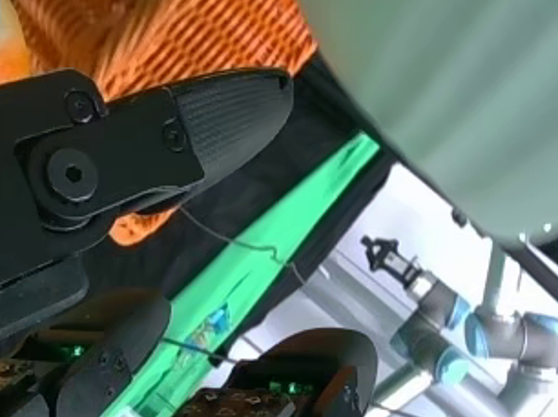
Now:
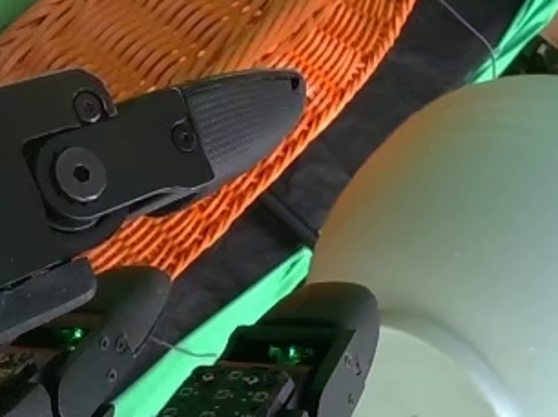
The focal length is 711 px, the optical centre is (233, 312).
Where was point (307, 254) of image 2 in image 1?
[364, 139]
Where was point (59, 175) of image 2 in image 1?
on the gripper
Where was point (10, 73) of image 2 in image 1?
out of view
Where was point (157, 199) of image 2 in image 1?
on the gripper
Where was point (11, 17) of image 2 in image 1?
out of view
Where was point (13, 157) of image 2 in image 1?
on the gripper
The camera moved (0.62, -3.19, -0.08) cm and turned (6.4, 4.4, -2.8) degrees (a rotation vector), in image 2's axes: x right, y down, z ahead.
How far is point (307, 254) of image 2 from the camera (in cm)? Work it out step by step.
Match in image 1: (364, 139)
Lens distortion: small
Without the rotation = (364, 139) rotated by (-6.4, -4.4, 2.8) degrees = (312, 228)
Parallax in y = 228 - 254 = -26 px
Pixels from centre = 228 - 312 = -84 px
Depth = (focal length * move down - pixels from centre * move ahead) / parallax = (711 * (-3.19) - (-84) * (-0.08)) / (-26) = (-2268.09 - 6.72) / (-26) = -2274.81 / (-26) = 87.5 cm
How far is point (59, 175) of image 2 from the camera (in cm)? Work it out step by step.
Match in image 1: it moves with the camera, so can't triangulate
Estimated depth ≈ 8.1 cm
